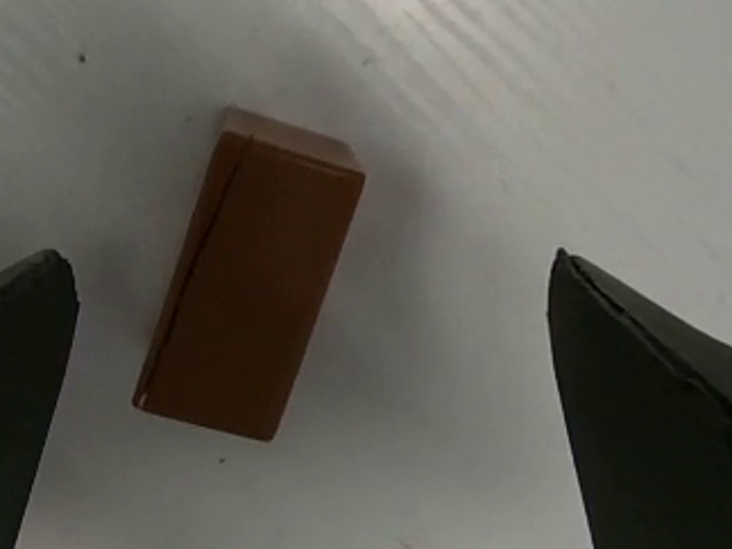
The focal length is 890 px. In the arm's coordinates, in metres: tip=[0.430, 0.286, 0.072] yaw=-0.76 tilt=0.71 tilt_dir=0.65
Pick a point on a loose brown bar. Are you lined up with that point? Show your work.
Loose brown bar: at (252, 275)
Where the gripper would land if lowered vertically: (299, 239)
Error right in the picture: about -0.009 m
Error up in the picture: about -0.007 m
Picture right, in the arm's axes = (cos(yaw), sin(yaw)) = (cos(-0.76), sin(-0.76)) = (0.725, -0.689)
Picture up, in the arm's axes = (-sin(yaw), cos(yaw)) = (0.689, 0.725)
Move = error right * picture right + error up * picture up = -0.009 * (0.725, -0.689) + (-0.007) * (0.689, 0.725) = (-0.011, 0.001) m
Goal = tip + move = (0.430, 0.286) + (-0.011, 0.001) = (0.419, 0.287) m
Length of the move = sqrt((-0.011)^2 + 0.001^2) = 0.011 m
Lined up (within 0.02 m)? 0.011 < 0.02, so yes
